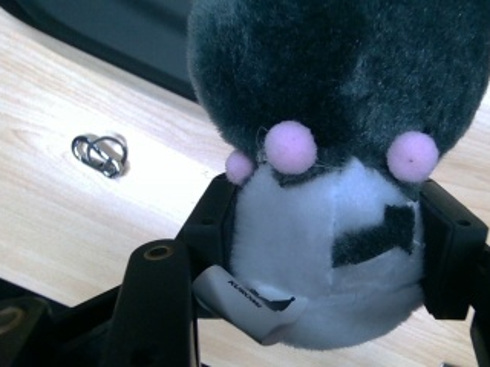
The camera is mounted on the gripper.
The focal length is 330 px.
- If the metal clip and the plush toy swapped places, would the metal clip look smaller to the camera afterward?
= no
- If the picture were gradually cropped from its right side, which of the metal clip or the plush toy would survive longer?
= the metal clip
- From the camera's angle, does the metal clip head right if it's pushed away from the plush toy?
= no
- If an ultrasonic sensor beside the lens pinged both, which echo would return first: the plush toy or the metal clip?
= the plush toy
